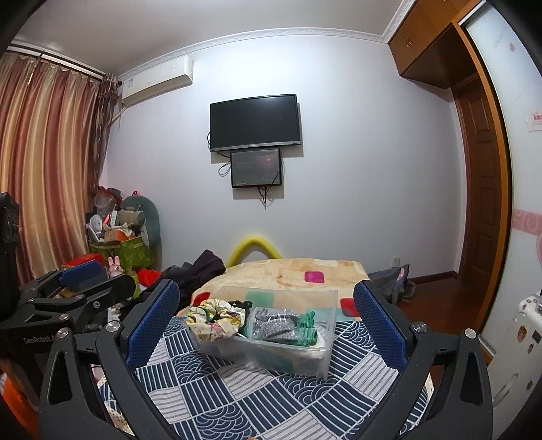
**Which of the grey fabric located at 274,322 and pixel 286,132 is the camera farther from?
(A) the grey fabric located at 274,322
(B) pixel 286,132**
B

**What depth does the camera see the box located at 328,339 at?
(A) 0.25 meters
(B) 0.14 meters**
A

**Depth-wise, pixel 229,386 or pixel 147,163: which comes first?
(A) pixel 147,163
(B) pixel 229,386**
B

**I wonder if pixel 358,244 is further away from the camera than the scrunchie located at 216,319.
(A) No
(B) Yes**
B

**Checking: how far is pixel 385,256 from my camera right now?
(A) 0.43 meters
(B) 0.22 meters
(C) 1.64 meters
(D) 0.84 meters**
C

